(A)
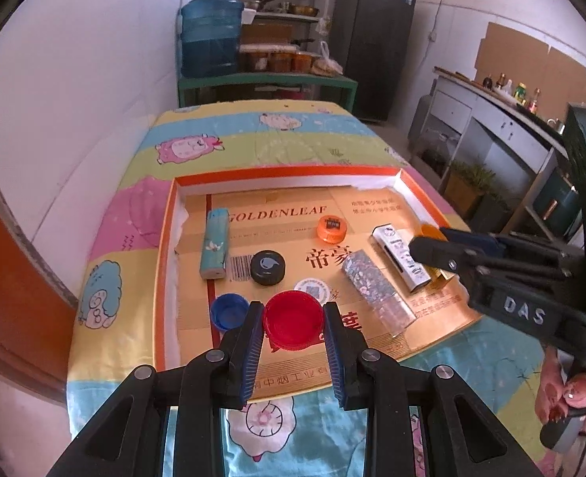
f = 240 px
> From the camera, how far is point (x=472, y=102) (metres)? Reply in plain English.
Point (x=472, y=102) is at a depth of 0.891 m.
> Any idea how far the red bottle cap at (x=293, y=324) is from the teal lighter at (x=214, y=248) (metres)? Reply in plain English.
The 3D distance between the red bottle cap at (x=293, y=324) and the teal lighter at (x=214, y=248) comes to 0.115 m.
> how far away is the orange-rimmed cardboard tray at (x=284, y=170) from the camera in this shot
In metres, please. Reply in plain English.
From the lens, the orange-rimmed cardboard tray at (x=284, y=170) is about 0.278 m away.
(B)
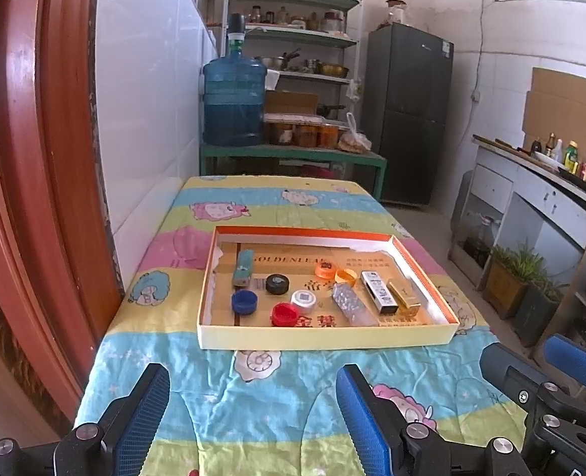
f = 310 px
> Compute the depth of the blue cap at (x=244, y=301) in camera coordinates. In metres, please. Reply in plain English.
The camera's distance to the blue cap at (x=244, y=301) comes out to 0.356 m.
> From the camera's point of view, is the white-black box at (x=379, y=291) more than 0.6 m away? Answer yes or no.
no
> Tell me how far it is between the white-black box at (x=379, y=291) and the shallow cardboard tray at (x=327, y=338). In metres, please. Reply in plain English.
Taking depth into account, the white-black box at (x=379, y=291) and the shallow cardboard tray at (x=327, y=338) are 0.130 m apart.
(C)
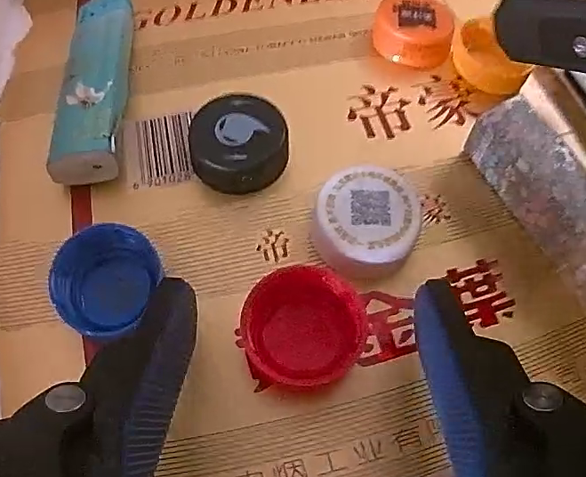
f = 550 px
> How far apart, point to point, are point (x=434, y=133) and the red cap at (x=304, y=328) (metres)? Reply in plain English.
From point (x=434, y=133) to the red cap at (x=304, y=328) it is 0.078 m.
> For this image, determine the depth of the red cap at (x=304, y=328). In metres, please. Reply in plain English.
The red cap at (x=304, y=328) is at a depth of 0.138 m.
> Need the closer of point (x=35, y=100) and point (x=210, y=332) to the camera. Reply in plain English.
Between point (x=210, y=332) and point (x=35, y=100), the nearer to the camera turns out to be point (x=210, y=332).
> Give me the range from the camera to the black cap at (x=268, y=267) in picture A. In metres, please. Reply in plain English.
From the lens, the black cap at (x=268, y=267) in picture A is about 0.199 m away.
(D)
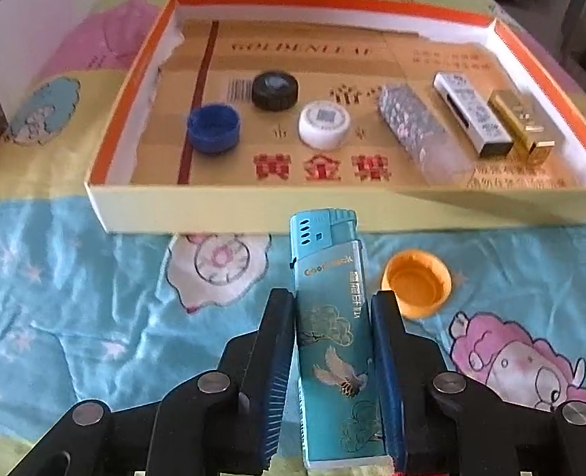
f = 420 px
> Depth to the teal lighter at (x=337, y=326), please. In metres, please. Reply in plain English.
The camera is separated from the teal lighter at (x=337, y=326) by 0.120 m.
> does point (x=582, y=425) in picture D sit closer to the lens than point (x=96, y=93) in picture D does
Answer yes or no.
yes
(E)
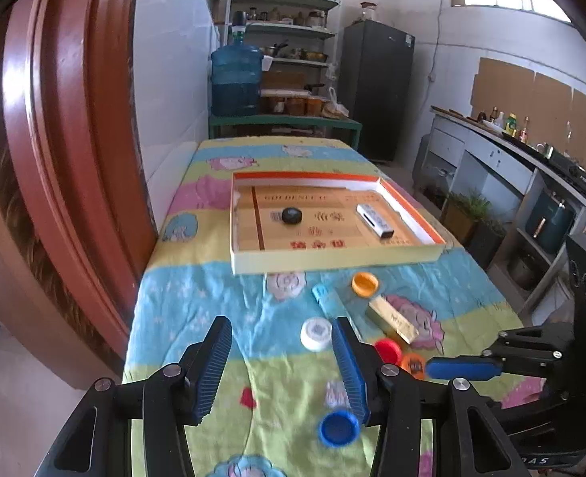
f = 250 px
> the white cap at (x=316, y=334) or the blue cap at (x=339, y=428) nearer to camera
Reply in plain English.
Between the blue cap at (x=339, y=428) and the white cap at (x=316, y=334), the nearer to the camera turns out to be the blue cap.
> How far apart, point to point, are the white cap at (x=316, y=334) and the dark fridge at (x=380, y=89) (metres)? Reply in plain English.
The distance from the white cap at (x=316, y=334) to the dark fridge at (x=380, y=89) is 2.433 m.
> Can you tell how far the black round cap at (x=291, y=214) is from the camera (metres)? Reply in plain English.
Relative to the camera, the black round cap at (x=291, y=214) sits at a depth of 0.357 m.
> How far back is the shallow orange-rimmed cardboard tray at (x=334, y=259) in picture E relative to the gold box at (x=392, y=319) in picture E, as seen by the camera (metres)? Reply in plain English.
The shallow orange-rimmed cardboard tray at (x=334, y=259) in picture E is more remote from the camera than the gold box at (x=392, y=319) in picture E by 0.062 m.
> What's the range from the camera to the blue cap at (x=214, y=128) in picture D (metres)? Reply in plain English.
In camera coordinates, the blue cap at (x=214, y=128) in picture D has a depth of 0.226 m.
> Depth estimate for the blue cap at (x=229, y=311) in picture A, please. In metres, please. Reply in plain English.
The blue cap at (x=229, y=311) in picture A appears at a camera distance of 0.171 m.
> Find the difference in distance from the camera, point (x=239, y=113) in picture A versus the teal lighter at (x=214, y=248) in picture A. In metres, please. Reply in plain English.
The distance from the camera to point (x=239, y=113) in picture A exceeds that to the teal lighter at (x=214, y=248) in picture A by 0.291 m.
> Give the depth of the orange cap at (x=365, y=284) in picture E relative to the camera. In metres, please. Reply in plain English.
The camera is separated from the orange cap at (x=365, y=284) in picture E by 0.275 m.
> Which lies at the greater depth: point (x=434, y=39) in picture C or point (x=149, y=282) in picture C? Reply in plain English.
Between point (x=149, y=282) in picture C and point (x=434, y=39) in picture C, the one that lies farther from the camera is point (x=434, y=39) in picture C.
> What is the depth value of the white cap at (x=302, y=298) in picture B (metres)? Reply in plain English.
The range from the camera to the white cap at (x=302, y=298) in picture B is 0.363 m.
